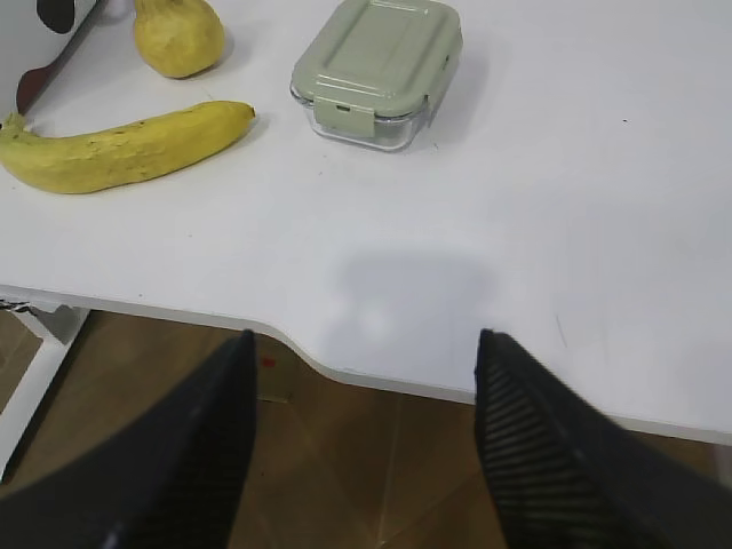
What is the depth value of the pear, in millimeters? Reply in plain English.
The camera's distance to the pear comes out to 462 mm.
